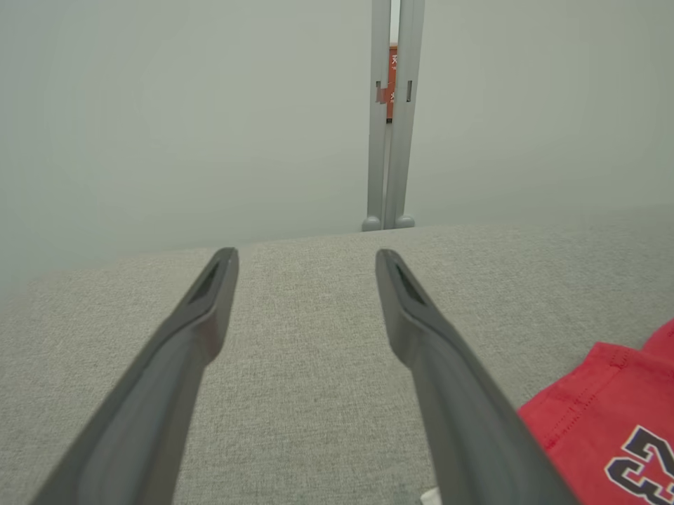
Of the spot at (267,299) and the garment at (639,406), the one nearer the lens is the garment at (639,406).
